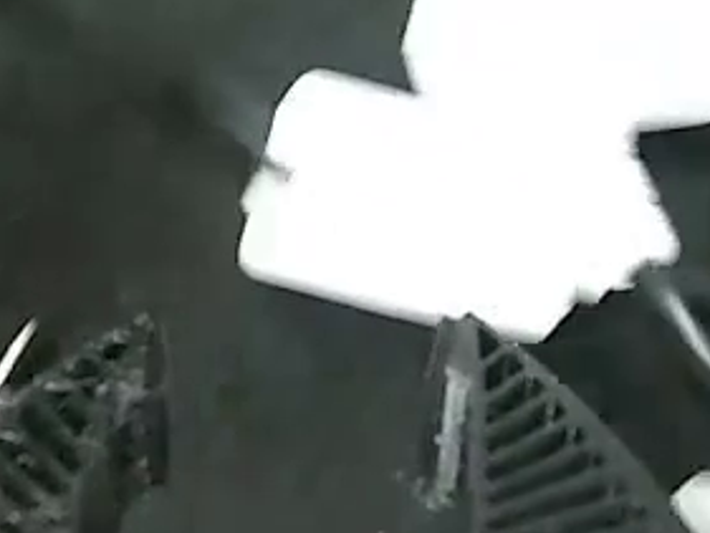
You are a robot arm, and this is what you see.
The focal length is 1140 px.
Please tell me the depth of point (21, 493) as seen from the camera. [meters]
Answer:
0.101 meters
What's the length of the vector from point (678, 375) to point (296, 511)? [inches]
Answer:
2.6 inches
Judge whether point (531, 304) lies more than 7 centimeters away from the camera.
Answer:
yes
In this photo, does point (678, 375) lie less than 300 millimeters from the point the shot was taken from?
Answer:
yes
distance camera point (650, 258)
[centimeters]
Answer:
19.0 centimeters
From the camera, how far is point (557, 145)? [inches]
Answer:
6.7 inches
